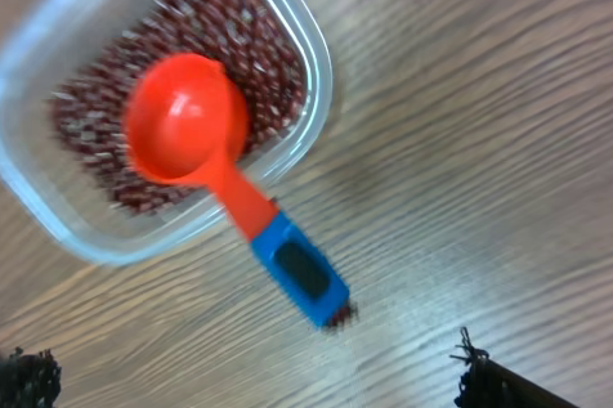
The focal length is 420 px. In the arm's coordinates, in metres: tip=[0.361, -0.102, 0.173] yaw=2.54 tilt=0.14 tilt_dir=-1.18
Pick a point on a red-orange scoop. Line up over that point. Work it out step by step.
Red-orange scoop: at (184, 119)
Spot straight below the gripper: (289, 238)
Gap right in the image: about -0.060 m
Gap up in the image: about 0.043 m
Image right, in the arm's axes = (cos(yaw), sin(yaw)) = (cos(2.54), sin(2.54)) = (-0.824, 0.566)
Image up, in the arm's axes = (-sin(yaw), cos(yaw)) = (-0.566, -0.824)
Move = gap right * image right + gap up * image up = -0.060 * (-0.824, 0.566) + 0.043 * (-0.566, -0.824) = (0.025, -0.069) m
Target = tip + move = (0.361, -0.102) + (0.025, -0.069) = (0.386, -0.171) m
Length of the move = sqrt(0.025^2 + (-0.069)^2) = 0.073 m
Lined up before the move (within 0.02 m)? 0.073 >= 0.02, so no
